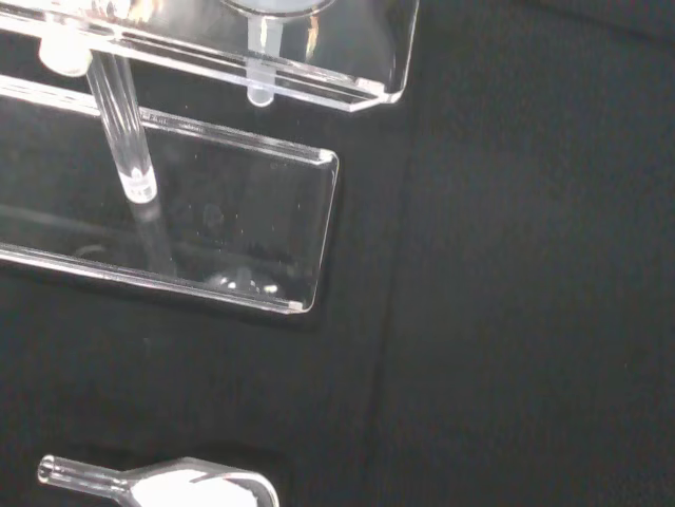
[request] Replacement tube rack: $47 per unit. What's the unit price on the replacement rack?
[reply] $47
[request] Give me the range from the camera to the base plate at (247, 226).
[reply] The photo places the base plate at (247, 226) at a depth of 13.6 inches.
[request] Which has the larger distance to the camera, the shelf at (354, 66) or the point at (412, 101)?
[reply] In terms of distance to the camera, between the shelf at (354, 66) and the point at (412, 101) the larger belongs to the point at (412, 101).
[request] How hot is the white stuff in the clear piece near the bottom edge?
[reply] Can't tell its temperature from a photo.
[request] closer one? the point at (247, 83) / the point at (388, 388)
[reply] Of the point at (247, 83) and the point at (388, 388), nearest the camera position is the point at (247, 83).
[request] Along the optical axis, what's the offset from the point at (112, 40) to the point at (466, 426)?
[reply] Relative to the point at (112, 40), the point at (466, 426) is further back by 6.4 inches.
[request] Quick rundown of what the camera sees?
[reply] A clear plastic rack at the upper left holds transparent tubes over a dark surface. At the bottom left there's a clear piece with a narrow neck and white material in it. The right side is mostly empty black background.
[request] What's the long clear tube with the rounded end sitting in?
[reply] It's in the clear plastic rack.
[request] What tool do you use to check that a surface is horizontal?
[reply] A spirit level
